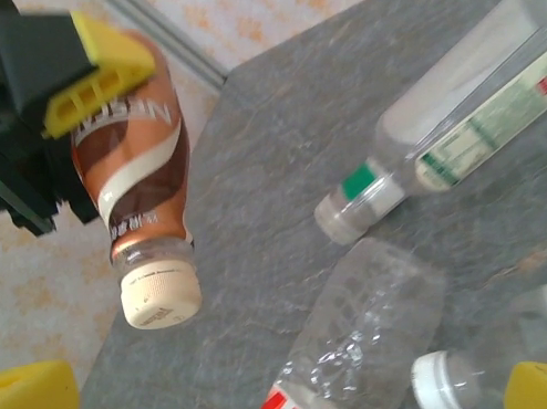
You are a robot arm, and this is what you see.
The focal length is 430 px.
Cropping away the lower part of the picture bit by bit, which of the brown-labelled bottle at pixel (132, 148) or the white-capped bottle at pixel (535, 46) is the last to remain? The white-capped bottle.
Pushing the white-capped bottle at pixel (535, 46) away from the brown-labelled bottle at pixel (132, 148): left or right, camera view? Right.
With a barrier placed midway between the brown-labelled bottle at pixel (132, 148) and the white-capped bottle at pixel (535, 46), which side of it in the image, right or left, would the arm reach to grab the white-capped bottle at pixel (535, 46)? Right.
